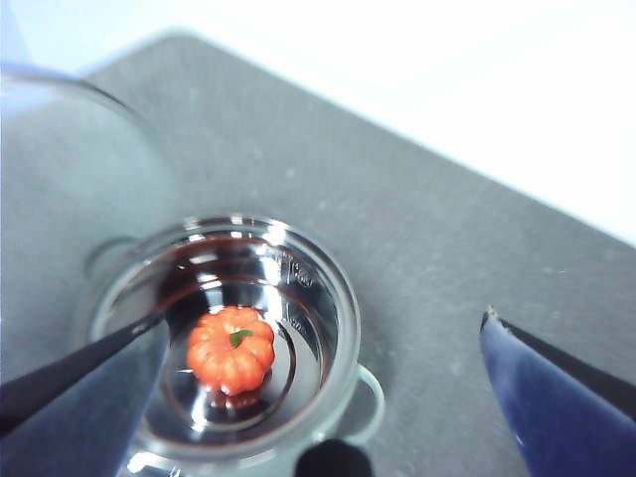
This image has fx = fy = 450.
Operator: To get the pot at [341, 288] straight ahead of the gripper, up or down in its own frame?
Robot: down
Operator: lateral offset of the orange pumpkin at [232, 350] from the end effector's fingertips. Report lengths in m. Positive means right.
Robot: -0.082
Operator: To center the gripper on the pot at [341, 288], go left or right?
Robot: right
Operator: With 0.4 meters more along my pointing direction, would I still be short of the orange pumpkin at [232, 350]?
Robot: no
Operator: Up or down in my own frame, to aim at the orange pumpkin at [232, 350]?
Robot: down
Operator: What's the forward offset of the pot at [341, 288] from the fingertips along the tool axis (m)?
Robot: 0.257
